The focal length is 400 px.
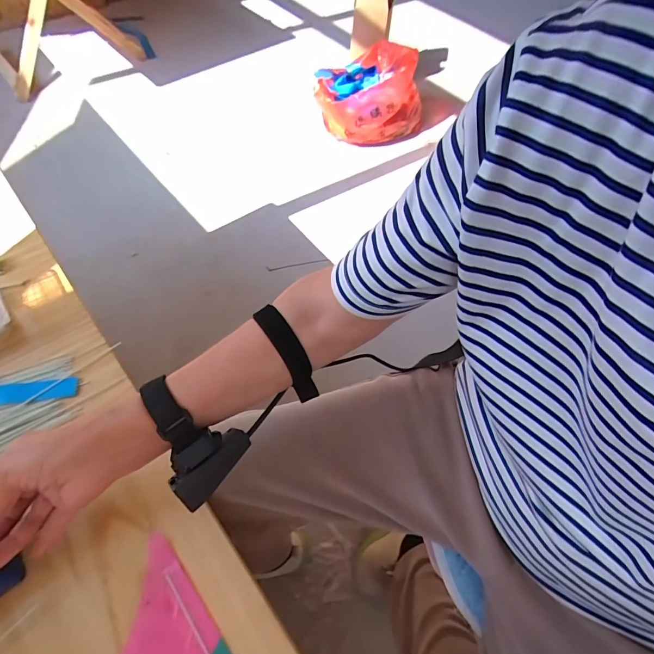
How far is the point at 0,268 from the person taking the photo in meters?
0.55

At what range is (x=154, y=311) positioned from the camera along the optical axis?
1.12 metres

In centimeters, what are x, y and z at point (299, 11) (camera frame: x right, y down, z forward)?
(-13.7, -157.5, 197.7)

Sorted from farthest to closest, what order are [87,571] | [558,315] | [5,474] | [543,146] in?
[87,571] > [5,474] > [558,315] > [543,146]

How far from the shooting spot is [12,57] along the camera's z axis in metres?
1.61

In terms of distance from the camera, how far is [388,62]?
136.1 cm

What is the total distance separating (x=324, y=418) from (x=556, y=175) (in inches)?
13.19

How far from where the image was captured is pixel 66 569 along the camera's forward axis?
37.9cm

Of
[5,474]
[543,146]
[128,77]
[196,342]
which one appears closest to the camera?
[543,146]

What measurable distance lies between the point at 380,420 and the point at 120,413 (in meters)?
0.26

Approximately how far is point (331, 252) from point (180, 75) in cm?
97.2

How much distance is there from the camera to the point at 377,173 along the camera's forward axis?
4.648 ft

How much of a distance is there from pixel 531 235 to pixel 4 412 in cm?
55.3

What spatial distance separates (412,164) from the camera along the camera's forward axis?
147.0 centimetres

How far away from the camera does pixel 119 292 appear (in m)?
1.13

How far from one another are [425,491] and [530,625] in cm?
14.4

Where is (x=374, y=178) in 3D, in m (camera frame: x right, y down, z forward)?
(0.168, -0.530, 1.411)

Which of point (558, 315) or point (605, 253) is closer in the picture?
point (605, 253)

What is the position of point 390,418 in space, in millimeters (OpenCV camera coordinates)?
(73, 104, 449)

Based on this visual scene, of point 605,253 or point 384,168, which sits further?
point 384,168

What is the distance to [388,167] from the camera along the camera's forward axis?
55.72 inches

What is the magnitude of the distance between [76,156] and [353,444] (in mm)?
1420

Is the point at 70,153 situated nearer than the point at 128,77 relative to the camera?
Yes
